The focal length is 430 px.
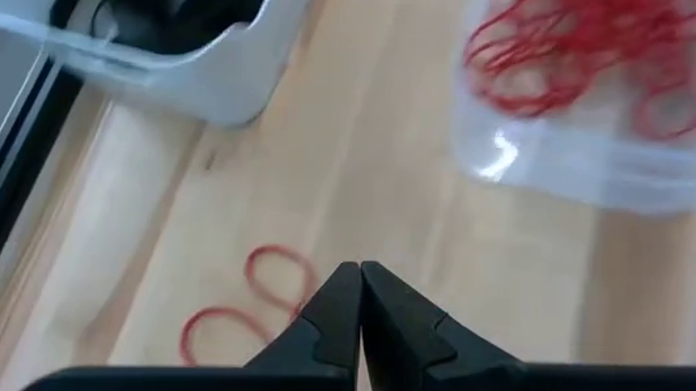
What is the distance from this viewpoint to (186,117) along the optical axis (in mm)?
258

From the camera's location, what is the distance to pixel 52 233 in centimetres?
24.3

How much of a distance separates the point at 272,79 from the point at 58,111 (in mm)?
143

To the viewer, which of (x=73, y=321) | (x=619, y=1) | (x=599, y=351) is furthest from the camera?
(x=619, y=1)

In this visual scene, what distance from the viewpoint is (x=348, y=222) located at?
0.760ft

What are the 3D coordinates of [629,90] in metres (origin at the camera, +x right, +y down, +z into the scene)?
(0.152, -0.056, 0.238)

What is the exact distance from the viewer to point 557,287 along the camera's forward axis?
0.213 m

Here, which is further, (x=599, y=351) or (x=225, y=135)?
(x=225, y=135)

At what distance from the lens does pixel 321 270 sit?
0.226 metres

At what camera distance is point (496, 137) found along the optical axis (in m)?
0.237

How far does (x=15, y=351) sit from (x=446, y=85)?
29.0 centimetres

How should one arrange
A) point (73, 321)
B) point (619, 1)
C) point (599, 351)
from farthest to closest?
point (619, 1), point (73, 321), point (599, 351)

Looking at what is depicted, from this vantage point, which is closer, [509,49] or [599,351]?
[599,351]

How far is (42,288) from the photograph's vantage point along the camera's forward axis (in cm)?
23.4

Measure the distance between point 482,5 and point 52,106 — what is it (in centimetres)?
27.4

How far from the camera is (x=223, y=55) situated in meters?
0.187

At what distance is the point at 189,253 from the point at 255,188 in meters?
0.052

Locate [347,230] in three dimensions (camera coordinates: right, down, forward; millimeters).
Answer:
(-1, 19, 231)

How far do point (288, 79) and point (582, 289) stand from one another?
198 mm

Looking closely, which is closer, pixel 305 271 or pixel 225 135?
pixel 305 271

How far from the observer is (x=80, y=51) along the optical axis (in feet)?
0.619

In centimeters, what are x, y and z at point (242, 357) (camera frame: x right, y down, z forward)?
(-5.5, 8.5, 21.6)

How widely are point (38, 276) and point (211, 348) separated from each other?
116mm
